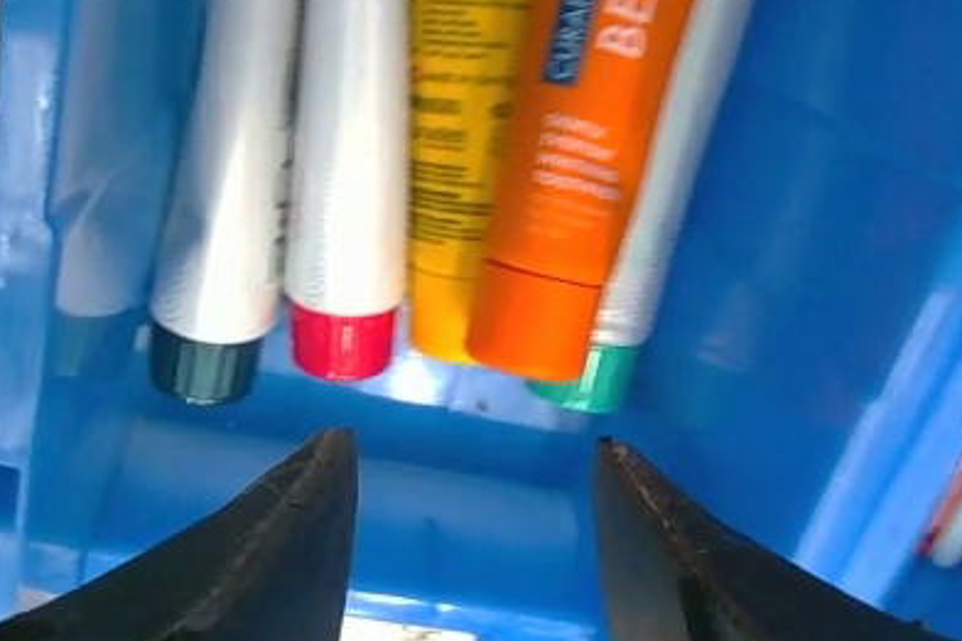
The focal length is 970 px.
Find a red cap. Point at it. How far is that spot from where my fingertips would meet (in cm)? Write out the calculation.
Where the fingertips would meet: pixel (472, 462), depth ≈ 14.9 cm
Red cap: pixel (344, 345), depth ≈ 23.1 cm
Forward = object depth − fingertip depth = 23.1 − 14.9 = 8.2 cm
Right of the fingertips ≈ -3.1 cm
Down from the fingertips ≈ -1.8 cm
Distance = √(forward² + right² + down²) = √(8.2² + (-3.1)² + (-1.8)²) = 8.9 cm
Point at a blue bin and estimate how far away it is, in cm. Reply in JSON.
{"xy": [894, 116], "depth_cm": 16.8}
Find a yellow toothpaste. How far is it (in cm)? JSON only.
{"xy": [472, 20], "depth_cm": 20.9}
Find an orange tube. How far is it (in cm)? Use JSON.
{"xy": [622, 42], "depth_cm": 19.5}
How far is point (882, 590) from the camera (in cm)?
17.7
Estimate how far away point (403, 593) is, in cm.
23.9
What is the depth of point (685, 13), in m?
0.201
